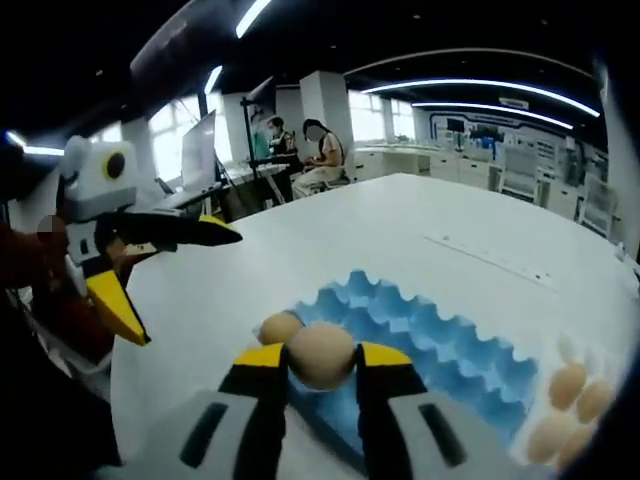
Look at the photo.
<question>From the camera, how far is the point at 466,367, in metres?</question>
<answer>The depth is 0.119 metres.</answer>
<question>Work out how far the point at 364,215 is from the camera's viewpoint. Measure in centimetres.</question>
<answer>Roughly 50.3 centimetres from the viewpoint.</answer>
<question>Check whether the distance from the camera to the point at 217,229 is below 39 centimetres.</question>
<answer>Yes</answer>
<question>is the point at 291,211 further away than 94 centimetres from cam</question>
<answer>No</answer>
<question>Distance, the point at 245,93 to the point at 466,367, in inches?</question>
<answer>Just about 202.4 inches.</answer>
